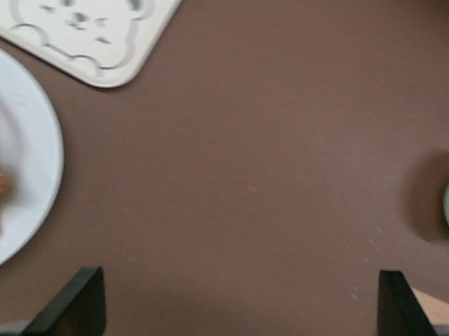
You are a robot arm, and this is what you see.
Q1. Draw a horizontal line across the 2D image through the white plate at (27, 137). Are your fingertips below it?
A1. Yes.

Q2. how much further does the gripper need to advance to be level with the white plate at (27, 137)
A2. 10.3 in.

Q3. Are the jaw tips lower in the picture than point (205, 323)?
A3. No.

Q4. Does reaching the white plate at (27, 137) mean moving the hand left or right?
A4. Left.

